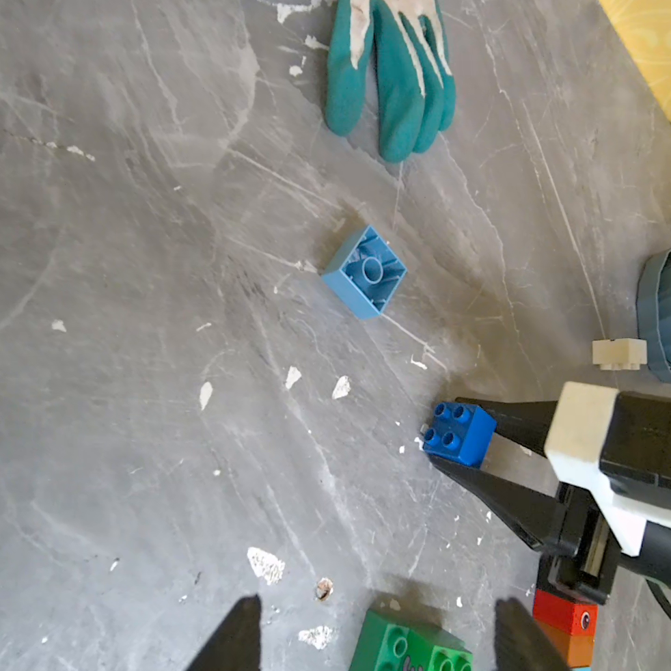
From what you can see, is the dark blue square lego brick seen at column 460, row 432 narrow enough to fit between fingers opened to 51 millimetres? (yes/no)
yes
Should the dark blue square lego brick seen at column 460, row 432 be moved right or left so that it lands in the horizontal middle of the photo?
left
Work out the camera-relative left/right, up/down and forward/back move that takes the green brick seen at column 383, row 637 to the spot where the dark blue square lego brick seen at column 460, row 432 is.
right 45 millimetres, up 95 millimetres and forward 27 millimetres
